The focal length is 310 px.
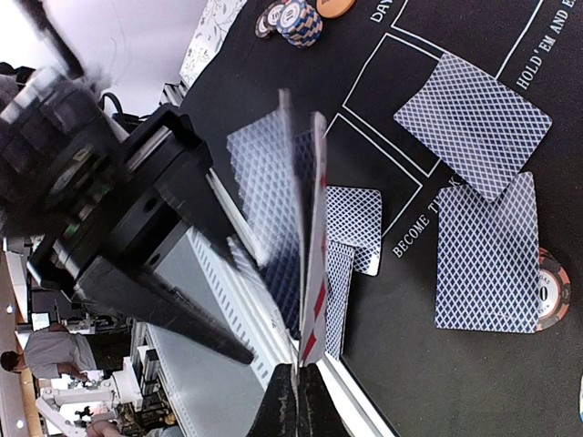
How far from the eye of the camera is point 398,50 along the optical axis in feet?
0.644

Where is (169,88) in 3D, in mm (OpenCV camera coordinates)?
(-259, -269, 581)

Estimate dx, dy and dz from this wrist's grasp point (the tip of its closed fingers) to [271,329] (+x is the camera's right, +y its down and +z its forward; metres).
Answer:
(-0.025, 0.066, 0.219)

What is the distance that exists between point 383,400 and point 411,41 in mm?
268

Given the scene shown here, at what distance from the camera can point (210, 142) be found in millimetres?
390

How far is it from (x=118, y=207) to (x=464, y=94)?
0.644ft

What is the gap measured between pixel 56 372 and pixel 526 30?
2.922 metres

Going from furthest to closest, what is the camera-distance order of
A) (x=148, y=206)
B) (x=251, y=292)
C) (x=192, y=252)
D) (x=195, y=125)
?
(x=192, y=252) > (x=195, y=125) > (x=251, y=292) > (x=148, y=206)

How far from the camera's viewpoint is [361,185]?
0.739 feet

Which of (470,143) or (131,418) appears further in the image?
(131,418)

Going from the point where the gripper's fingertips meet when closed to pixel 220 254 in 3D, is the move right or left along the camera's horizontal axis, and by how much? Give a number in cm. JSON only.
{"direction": "left", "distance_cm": 3.1}

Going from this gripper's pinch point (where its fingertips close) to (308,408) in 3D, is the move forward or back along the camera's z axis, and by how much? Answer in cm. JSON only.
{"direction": "back", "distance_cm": 2.6}

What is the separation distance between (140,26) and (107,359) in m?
2.688

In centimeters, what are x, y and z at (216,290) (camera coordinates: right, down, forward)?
(-10.1, 9.7, 39.1)

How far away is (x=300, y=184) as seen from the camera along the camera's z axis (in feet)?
0.305

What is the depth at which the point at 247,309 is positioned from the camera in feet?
1.099

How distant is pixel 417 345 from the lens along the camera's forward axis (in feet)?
0.613

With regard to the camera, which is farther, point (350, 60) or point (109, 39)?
point (109, 39)

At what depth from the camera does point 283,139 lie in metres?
0.093

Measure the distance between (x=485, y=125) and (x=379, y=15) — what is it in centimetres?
12.7

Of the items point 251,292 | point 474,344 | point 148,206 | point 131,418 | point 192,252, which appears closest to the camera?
point 148,206

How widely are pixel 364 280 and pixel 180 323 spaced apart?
146mm

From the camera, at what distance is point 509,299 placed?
135 millimetres

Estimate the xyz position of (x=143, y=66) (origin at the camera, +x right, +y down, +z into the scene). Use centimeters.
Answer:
(-30.9, -31.1, 53.8)

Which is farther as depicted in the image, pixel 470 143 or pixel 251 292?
pixel 251 292

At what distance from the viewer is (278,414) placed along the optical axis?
0.064 m

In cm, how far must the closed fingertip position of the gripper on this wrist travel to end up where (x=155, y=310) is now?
6.0
